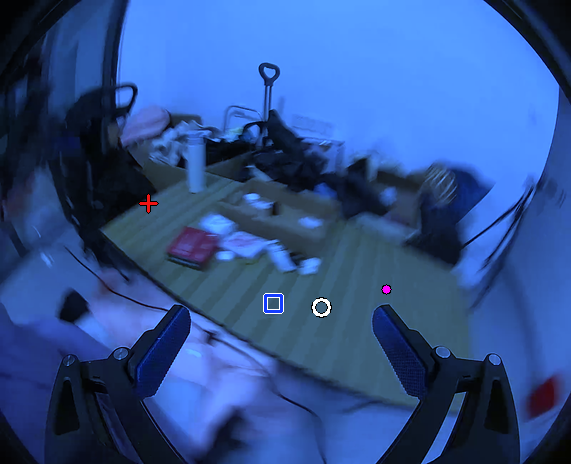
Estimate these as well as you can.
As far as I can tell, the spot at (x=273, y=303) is 0.455 metres from the camera.
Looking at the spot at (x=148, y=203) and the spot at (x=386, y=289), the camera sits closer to the spot at (x=386, y=289).
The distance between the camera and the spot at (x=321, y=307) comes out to 0.464 metres.
